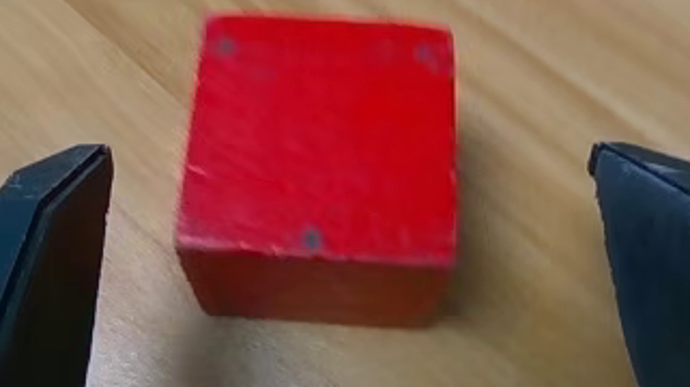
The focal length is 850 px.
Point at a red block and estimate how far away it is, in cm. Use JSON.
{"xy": [323, 168], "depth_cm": 11.8}
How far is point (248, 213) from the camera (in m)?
0.116
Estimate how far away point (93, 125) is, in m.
0.166
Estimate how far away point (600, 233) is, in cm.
15.3
